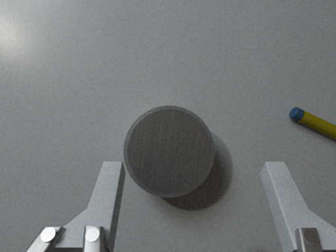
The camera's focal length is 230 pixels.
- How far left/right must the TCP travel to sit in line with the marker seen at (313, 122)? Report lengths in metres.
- 0.142m to the right.
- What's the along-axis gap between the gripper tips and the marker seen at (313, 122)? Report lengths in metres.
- 0.116m.
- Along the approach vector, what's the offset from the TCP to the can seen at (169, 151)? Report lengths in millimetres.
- 70mm.
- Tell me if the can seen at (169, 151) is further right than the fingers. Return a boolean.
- False
